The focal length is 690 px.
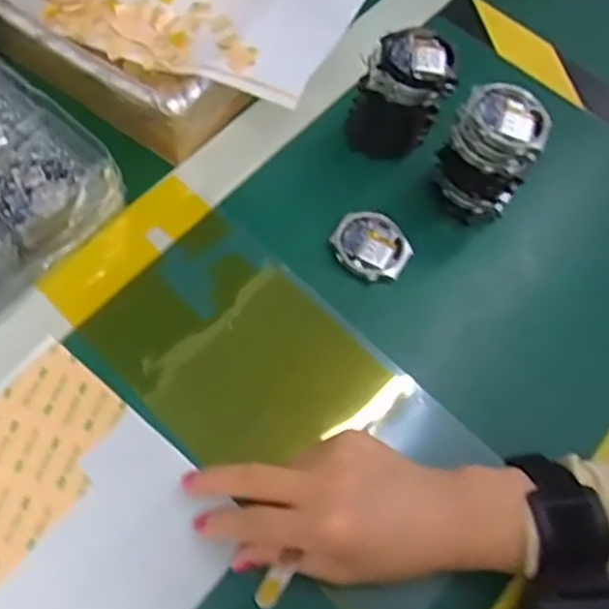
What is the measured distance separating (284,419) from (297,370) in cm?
3.2

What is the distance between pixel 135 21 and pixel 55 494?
32.8cm

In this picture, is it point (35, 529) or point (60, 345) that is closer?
point (35, 529)

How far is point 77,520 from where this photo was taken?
0.37m

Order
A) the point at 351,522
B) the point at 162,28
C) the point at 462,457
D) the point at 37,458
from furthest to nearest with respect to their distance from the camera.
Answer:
the point at 162,28 > the point at 462,457 > the point at 37,458 > the point at 351,522

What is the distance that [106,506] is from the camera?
0.38 m

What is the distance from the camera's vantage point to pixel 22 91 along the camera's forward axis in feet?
1.44

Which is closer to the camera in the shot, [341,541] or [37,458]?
[341,541]

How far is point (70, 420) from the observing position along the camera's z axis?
1.291ft

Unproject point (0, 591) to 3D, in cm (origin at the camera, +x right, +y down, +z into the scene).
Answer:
(-16.1, 15.2, 35.1)

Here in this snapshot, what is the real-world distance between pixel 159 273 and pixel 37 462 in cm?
14.0

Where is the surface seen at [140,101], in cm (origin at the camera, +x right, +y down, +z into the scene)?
(-10.6, -13.2, 43.8)

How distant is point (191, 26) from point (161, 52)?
0.100ft

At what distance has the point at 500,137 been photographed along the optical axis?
1.385 feet

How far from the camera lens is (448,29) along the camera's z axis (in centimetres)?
58.5

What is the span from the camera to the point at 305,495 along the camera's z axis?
1.146ft

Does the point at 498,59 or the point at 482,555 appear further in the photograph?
the point at 498,59

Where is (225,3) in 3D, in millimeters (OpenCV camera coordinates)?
(-57, -215, 490)

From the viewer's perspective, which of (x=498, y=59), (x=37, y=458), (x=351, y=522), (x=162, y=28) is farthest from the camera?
(x=498, y=59)

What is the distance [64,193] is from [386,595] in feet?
0.97

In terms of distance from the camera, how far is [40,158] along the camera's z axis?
16.55 inches

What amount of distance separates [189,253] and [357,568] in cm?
21.7

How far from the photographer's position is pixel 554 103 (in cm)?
56.5
